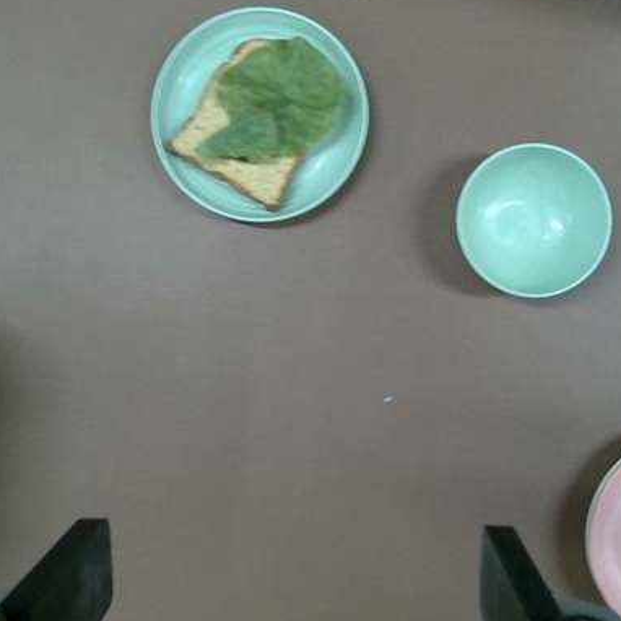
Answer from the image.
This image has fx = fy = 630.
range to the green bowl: 59 cm
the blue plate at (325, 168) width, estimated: 20 cm
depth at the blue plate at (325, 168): 59 cm
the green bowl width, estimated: 13 cm
